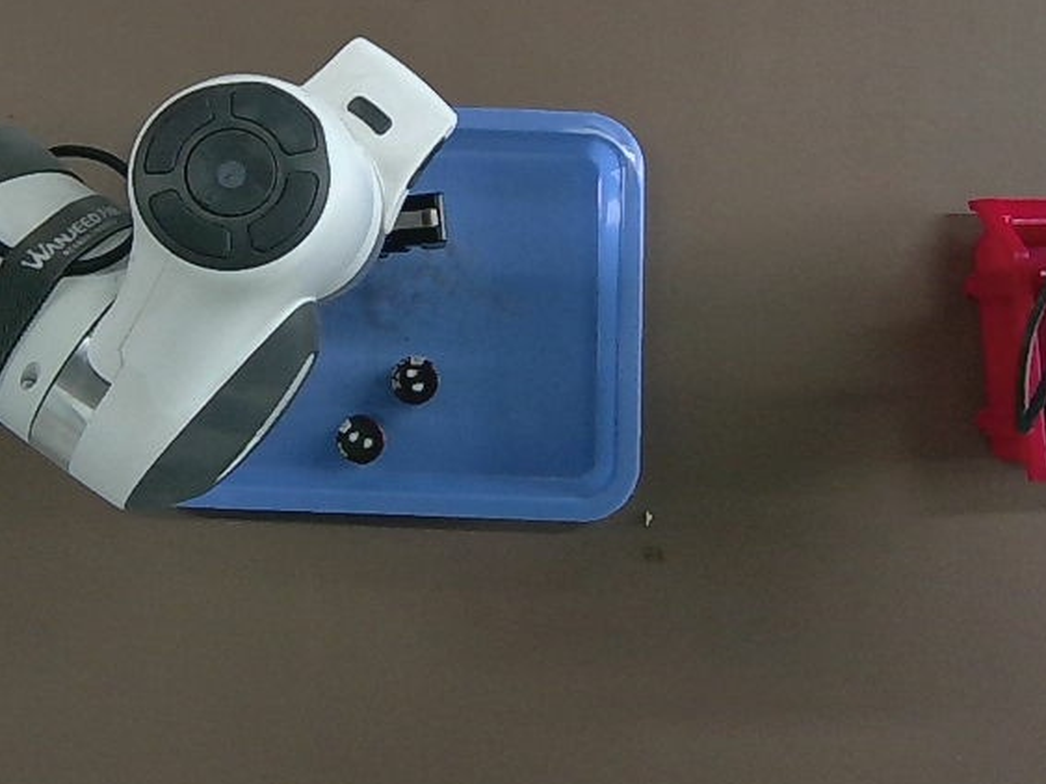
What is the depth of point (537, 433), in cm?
84.2
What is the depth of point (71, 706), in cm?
82.0
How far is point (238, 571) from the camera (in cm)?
83.7
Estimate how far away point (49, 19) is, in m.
0.88
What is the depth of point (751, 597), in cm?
83.3
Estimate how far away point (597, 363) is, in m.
0.84
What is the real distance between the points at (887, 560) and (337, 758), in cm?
38.1
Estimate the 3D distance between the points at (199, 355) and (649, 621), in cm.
48.2
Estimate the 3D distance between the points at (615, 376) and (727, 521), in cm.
12.6
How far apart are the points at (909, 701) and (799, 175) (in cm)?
34.8
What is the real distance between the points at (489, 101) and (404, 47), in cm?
7.0
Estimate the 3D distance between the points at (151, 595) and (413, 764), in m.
0.20
